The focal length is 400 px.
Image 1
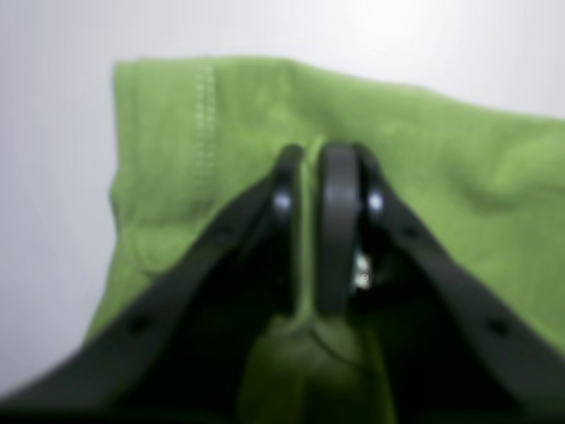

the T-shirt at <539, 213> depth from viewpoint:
12 cm
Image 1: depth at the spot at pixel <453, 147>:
12 cm
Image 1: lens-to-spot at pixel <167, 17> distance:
13 cm
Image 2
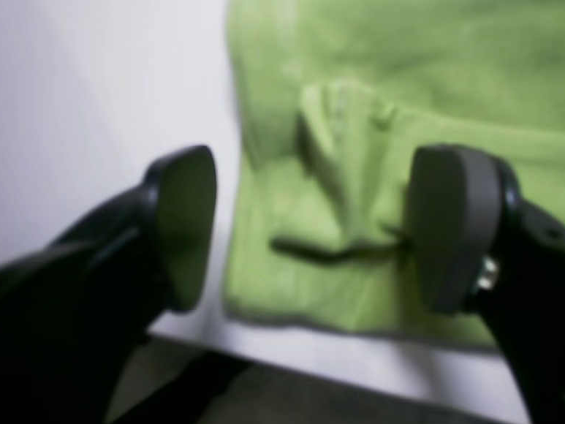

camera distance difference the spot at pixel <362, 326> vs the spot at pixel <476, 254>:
8 cm
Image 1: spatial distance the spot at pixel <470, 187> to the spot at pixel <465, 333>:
7 cm
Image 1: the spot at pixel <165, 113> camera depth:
12 cm
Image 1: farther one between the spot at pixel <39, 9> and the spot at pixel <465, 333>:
the spot at pixel <39, 9>
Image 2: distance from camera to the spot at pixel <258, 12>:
14 cm
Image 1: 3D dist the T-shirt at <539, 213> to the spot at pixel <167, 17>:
13 cm
